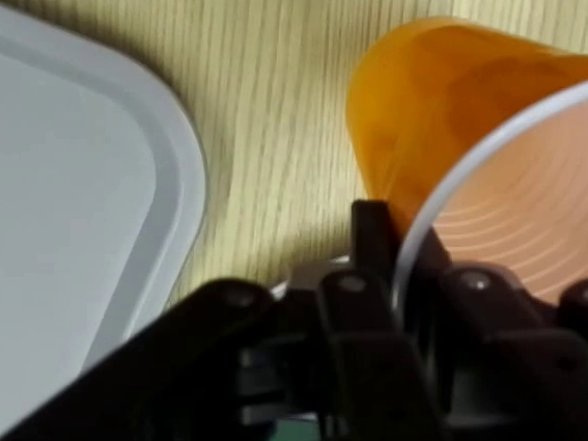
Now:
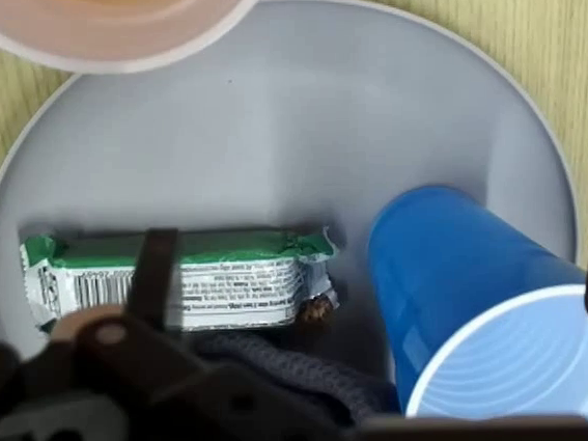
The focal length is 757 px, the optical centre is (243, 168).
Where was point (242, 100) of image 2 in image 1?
hidden
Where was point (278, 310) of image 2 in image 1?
out of view
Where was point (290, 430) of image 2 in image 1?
on the gripper
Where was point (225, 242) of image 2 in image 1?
out of view
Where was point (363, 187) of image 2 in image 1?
hidden
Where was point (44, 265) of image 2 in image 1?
hidden
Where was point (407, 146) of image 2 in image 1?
hidden
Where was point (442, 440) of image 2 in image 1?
on the gripper
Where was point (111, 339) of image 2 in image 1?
on the gripper
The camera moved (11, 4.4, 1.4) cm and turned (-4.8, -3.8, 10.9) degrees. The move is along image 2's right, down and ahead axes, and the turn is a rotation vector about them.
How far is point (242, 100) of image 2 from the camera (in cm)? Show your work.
Same point in image 1: hidden, so can't triangulate
Estimated depth ≈ 31.3 cm
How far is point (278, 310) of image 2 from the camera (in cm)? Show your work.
Same point in image 1: out of view, so can't triangulate
Estimated depth ≈ 32.2 cm
